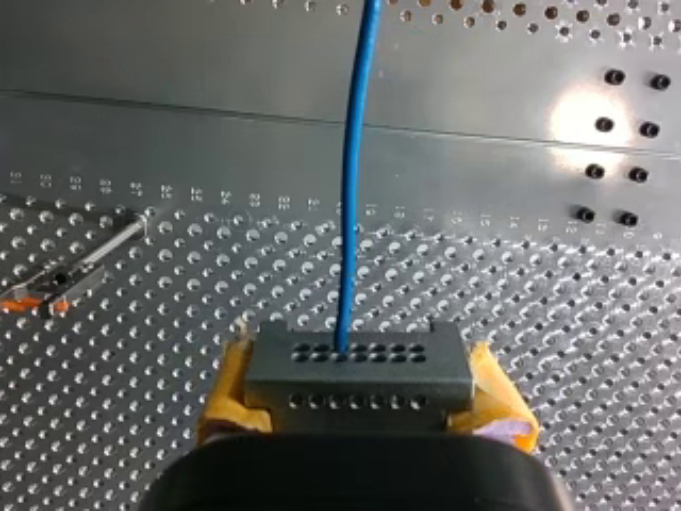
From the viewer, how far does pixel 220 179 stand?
0.437 metres

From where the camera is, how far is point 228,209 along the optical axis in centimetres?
44.2

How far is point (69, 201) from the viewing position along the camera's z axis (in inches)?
17.36

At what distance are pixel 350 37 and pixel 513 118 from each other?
11.9cm

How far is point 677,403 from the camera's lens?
18.96 inches

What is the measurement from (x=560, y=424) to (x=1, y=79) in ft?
1.513

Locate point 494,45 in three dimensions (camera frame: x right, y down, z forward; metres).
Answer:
(0.098, -0.133, 0.411)

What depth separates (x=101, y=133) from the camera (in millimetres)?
428

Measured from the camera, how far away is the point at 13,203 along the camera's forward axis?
441 millimetres

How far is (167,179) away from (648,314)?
0.353 meters

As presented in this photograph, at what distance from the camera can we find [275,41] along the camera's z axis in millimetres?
411

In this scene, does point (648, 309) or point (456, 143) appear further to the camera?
point (648, 309)

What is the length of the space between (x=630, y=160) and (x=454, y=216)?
122 mm

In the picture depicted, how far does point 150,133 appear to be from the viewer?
428 mm

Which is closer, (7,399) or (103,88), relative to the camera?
(103,88)

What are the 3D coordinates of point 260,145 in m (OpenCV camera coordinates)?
(-0.053, -0.073, 0.430)

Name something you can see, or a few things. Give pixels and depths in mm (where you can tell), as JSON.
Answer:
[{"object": "blue cable", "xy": [356, 160]}, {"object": "orange-tipped clip", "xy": [52, 286], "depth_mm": 310}, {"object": "grey connector", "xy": [360, 360]}]

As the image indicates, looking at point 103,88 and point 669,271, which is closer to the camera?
point 103,88
